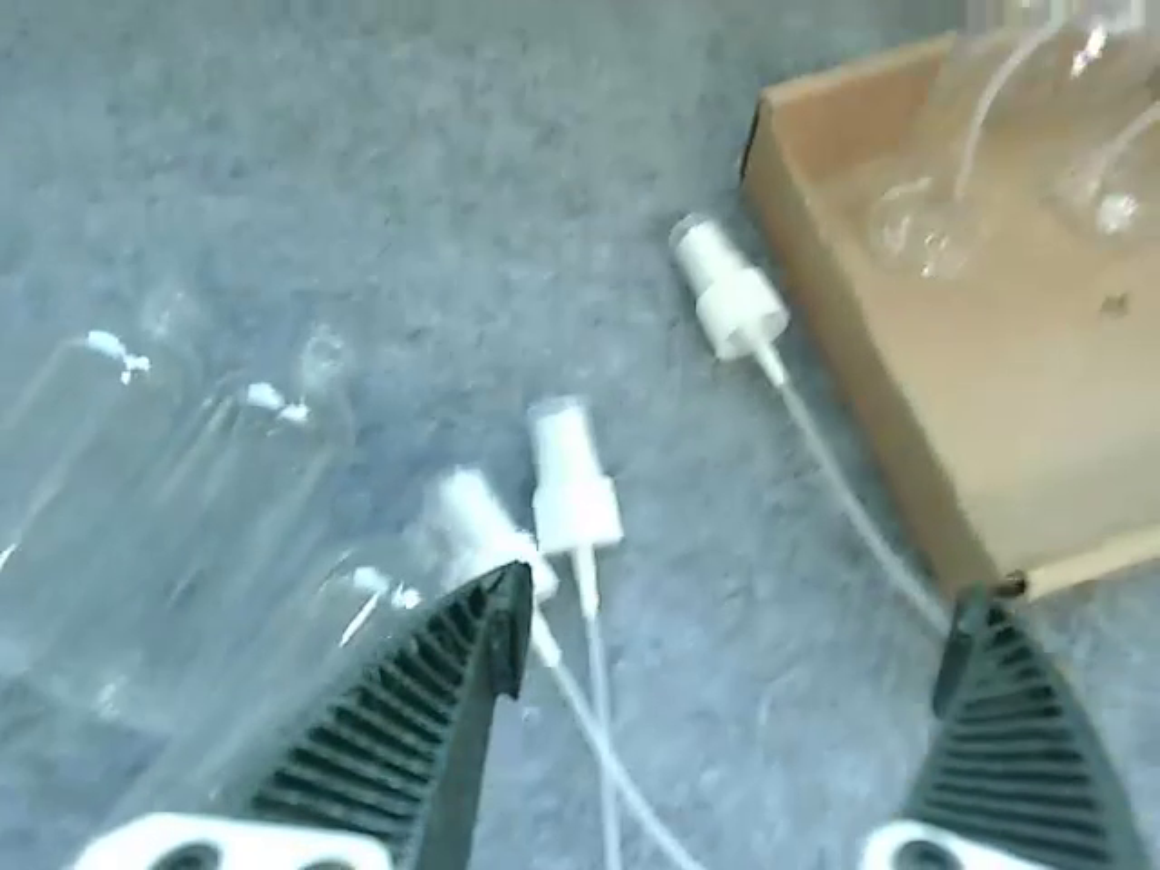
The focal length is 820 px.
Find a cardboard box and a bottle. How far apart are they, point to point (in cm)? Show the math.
Cardboard box: at (1001, 388), depth ≈ 23.7 cm
Bottle: at (178, 588), depth ≈ 22.3 cm
Difference across the image ≈ 23.6 cm
Depth difference = 23.7 − 22.3 = 1.4 cm
Total distance = √(difference across the image² + depth difference²) = √(23.6² + 1.4²) = 23.6 cm
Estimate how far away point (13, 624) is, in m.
0.220
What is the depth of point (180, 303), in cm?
25.2
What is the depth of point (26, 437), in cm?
23.8
